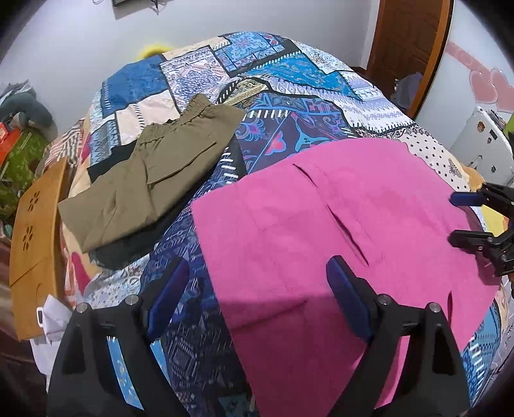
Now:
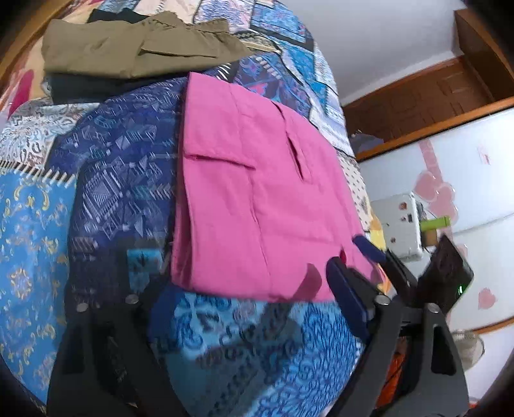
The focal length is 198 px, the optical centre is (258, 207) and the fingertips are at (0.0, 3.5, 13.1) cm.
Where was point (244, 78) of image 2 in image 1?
[254, 148]
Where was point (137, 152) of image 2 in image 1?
[193, 316]
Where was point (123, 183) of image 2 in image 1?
[194, 346]
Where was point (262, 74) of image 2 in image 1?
[269, 126]
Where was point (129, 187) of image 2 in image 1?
[200, 348]
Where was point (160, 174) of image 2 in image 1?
[219, 333]
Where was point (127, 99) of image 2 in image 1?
[166, 247]
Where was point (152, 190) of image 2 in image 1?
[218, 347]
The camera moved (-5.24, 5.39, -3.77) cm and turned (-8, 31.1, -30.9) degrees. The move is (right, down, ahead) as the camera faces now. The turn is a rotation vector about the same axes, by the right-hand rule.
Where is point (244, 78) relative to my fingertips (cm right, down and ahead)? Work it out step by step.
Same point in image 1: (254, 148)
Lens distortion: large, but it has little effect on this depth
Corrected for the turn = (254, 148) rotated by (8, -31.1, 30.9) degrees = (185, 83)
Shift in x = 185 - 244 = -59 px
Pixels from centre = 185 - 258 = -73 px
Depth = (focal length * move right - pixels from centre * move ahead) / shift = (198 * (-5.24) - (-73) * (-3.77)) / (-59) = (-1037.52 - 275.21) / (-59) = -1312.73 / (-59) = 22.2 cm
Right of the camera: about -1.8 cm
Down from the camera: about -17.0 cm
Offset = (right, down, depth) - fingertips = (-1.8, -17.0, 22.2) - (0.0, 3.5, 13.1) = (-1.8, -20.5, 9.1) cm
If I closed now, would that point be between the fingertips? no
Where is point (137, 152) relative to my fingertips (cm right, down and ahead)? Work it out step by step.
Same point in image 1: (193, 316)
Lens distortion: large, but it has little effect on this depth
Corrected for the turn = (193, 316) rotated by (8, -31.1, 30.9) degrees = (-31, 224)
Shift in x = -31 - 137 = -168 px
Pixels from centre = -31 - 258 = -289 px
Depth = (focal length * move right - pixels from centre * move ahead) / shift = (198 * (-5.24) - (-289) * (-3.77)) / (-168) = (-1037.52 - 1089.53) / (-168) = -2127.05 / (-168) = 12.7 cm
Right of the camera: about -9.2 cm
Down from the camera: about -4.2 cm
Offset = (right, down, depth) - fingertips = (-9.2, -4.2, 12.7) - (0.0, 3.5, 13.1) = (-9.2, -7.7, -0.4) cm
If I closed now, would that point be between the fingertips? no
